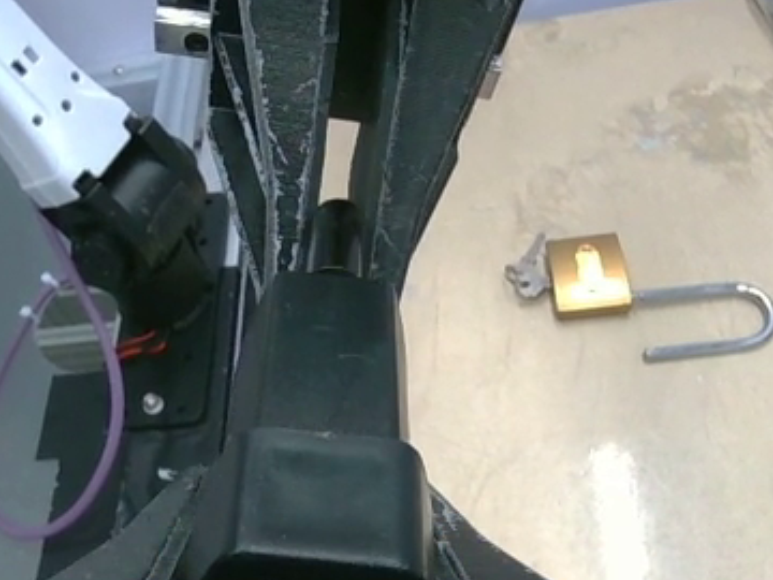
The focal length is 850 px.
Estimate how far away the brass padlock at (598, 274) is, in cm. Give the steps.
True size ≈ 4.6 cm
Edge pixels: (552, 282), (626, 270)
Size in pixels = √((626 − 552)² + (282 − 270)²) = 75 px
Depth = focal length × true size ÷ size in pixels = 850 × 4.6 ÷ 75 = 52.1 cm
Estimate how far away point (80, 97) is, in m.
0.45
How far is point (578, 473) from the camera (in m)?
0.48
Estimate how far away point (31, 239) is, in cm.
66.8
